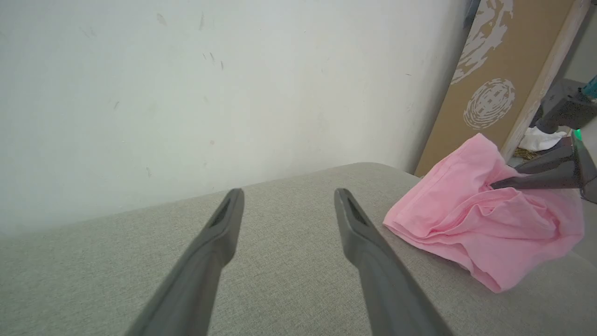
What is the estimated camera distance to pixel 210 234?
0.079m

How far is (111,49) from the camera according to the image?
0.340 m

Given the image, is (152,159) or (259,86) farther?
(259,86)

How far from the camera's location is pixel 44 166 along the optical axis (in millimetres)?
348

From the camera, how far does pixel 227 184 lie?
21.96 inches

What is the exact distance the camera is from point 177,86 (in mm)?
413

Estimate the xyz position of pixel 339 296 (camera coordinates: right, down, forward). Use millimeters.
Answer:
(40, 124, 215)

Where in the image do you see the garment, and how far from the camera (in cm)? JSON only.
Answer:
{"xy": [485, 219], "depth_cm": 25.4}

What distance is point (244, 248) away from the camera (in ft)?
0.849

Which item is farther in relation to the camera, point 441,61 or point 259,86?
point 441,61

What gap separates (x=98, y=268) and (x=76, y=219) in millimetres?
275

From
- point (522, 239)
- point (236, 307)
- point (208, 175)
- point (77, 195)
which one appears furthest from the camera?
point (208, 175)

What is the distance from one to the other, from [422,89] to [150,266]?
39.28 inches

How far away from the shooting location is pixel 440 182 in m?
0.297

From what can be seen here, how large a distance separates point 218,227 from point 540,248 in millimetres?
325

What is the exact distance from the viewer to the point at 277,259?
0.248 meters

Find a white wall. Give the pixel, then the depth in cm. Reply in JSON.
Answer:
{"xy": [186, 93], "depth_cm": 42.7}

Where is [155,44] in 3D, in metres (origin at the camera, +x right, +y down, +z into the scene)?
(-0.230, -0.192, 0.369)

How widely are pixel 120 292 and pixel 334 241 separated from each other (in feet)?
0.713
